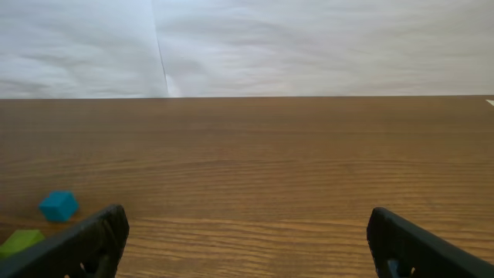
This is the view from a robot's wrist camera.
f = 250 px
Q: Before approaching the green cube at [18, 241], how far must I move horizontally and vertically to be lined up? A rough figure will do. Use a full sentence.
A: In its own frame, the gripper should go toward the green cube at [18, 241] by 239 mm to the left and 142 mm down.
Q: What distance lies between the blue cube at [59, 205] and the tips of the gripper? A rough figure will do. Use a full sentence.
A: From the fingertips, the distance to the blue cube at [59, 205] comes to 316 mm.
Q: Tell me the along-axis distance from the gripper's tips to the green cube at [18, 241]. A rough figure will do. Use a full sentence.
A: Depth-wise, along the approach, the green cube at [18, 241] lies in front of the fingers by 104 mm.
